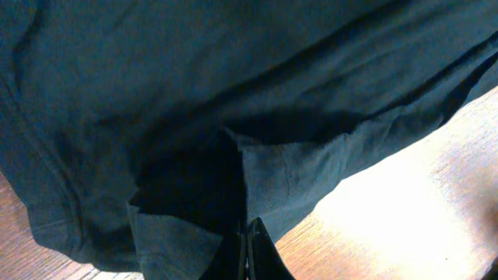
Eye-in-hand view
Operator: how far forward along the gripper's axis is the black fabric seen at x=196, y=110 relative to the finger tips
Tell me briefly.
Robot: Around 8.4 cm forward.
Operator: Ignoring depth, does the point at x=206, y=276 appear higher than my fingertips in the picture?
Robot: No.
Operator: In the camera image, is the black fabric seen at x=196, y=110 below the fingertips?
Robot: No.
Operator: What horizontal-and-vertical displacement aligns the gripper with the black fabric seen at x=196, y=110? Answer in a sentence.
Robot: 3.4 cm left and 1.8 cm up should do it.
